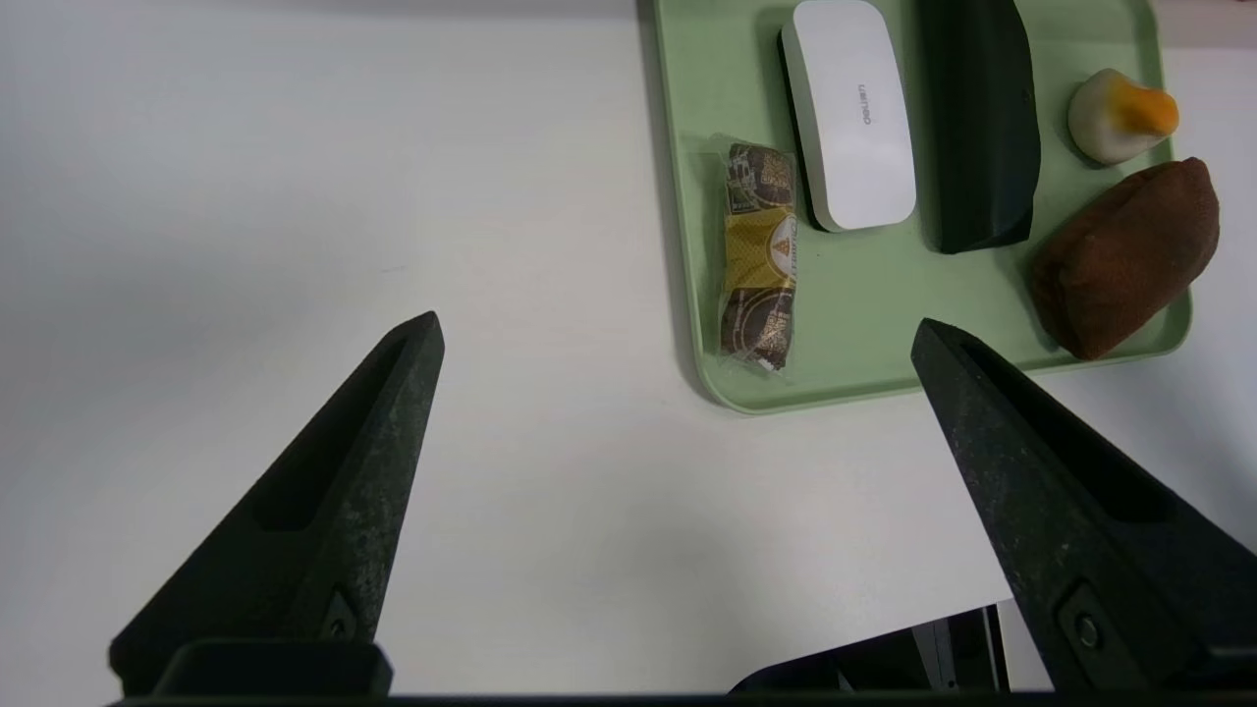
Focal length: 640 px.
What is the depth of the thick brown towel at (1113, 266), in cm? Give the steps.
Actual size ~ 13.0 cm
Opposite edges: (1043, 325), (1211, 186)
Size in the image = sqrt((1211 - 1043)**2 + (325 - 186)**2) = 218 px
Depth = focal length * actual size / size in the image = 640 * 13.0 / 218 = 38.2 cm
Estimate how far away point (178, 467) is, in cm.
27.4
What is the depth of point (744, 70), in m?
0.362
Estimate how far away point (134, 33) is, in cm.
27.8
